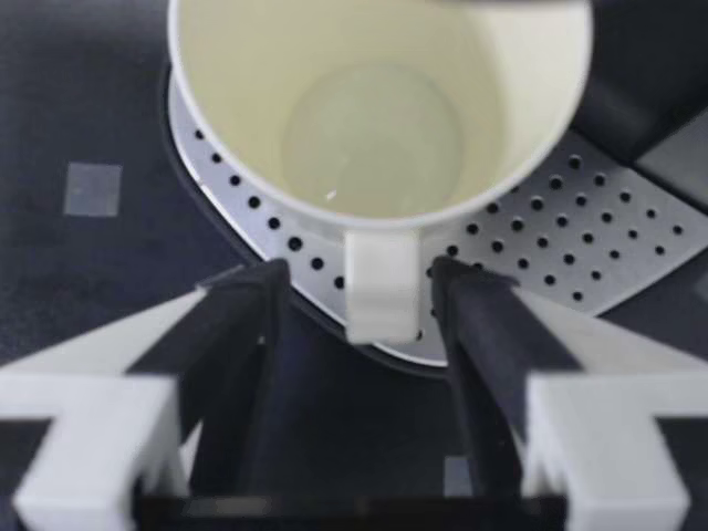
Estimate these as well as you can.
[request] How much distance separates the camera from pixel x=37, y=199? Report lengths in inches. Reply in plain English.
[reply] Pixel x=37, y=199 has a depth from the camera of 9.7in.
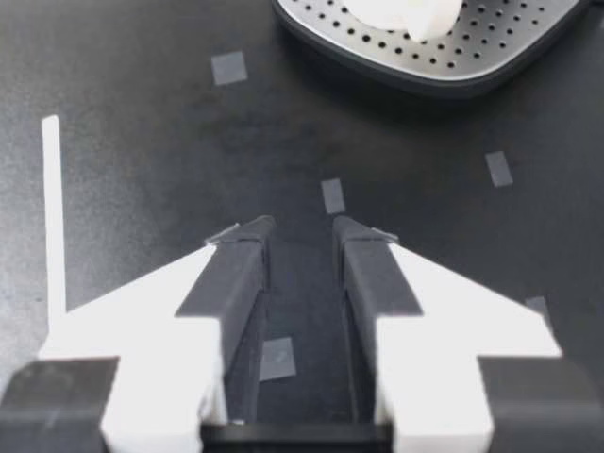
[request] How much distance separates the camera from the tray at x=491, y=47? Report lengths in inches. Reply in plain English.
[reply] The tray at x=491, y=47 has a depth from the camera of 11.9in.
